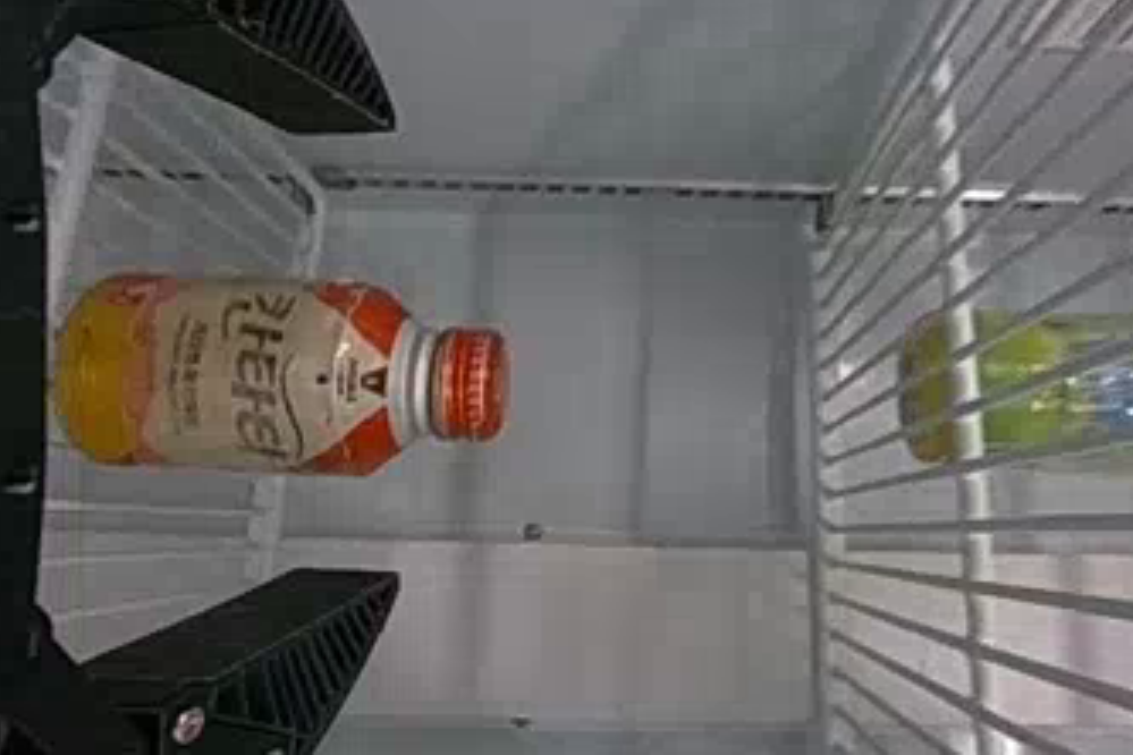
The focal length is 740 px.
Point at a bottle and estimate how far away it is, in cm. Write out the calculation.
Pixel: (226, 372)
Edge pixels: (276, 472), (284, 285)
Span in pixels = √((284 − 276)² + (472 − 285)²) = 187 px
Real span ≈ 5.7 cm
Distance = focal length × real span / span in pixels = 740 × 5.7 / 187 = 22.6 cm
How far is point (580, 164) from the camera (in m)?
0.378
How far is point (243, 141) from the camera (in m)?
0.345
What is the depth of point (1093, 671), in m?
0.365
